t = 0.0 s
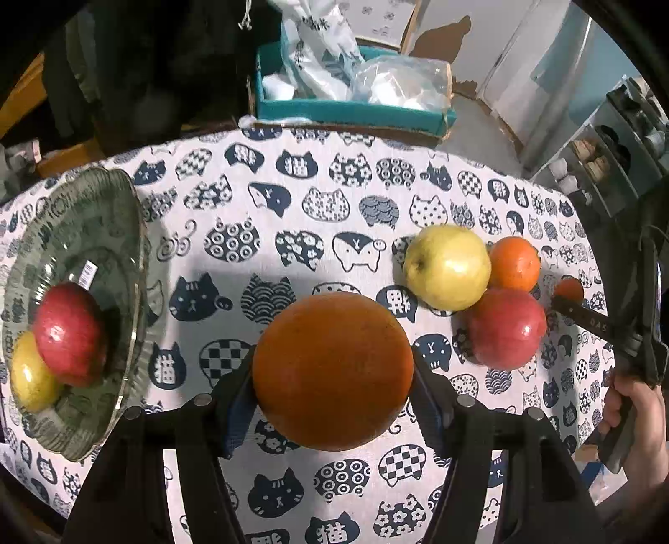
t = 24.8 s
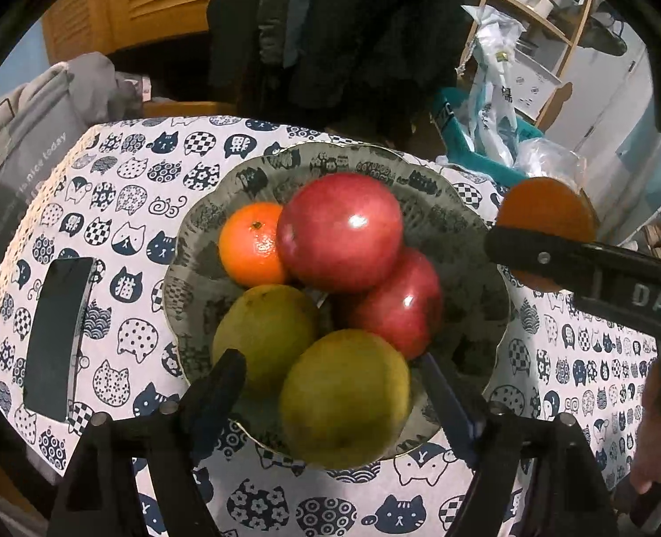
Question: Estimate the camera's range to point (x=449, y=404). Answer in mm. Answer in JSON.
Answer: {"estimate_mm": 78}

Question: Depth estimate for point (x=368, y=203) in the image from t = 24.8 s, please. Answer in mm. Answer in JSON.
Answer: {"estimate_mm": 130}

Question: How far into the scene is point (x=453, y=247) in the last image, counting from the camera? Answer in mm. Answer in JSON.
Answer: {"estimate_mm": 220}

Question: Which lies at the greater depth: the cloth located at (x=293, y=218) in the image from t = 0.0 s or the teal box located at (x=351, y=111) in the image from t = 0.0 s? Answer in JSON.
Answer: {"estimate": "teal box"}

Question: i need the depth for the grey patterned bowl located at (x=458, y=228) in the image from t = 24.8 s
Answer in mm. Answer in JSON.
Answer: {"estimate_mm": 218}

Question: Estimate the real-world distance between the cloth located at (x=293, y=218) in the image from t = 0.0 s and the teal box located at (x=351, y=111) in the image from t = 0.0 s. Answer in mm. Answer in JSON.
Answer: {"estimate_mm": 244}

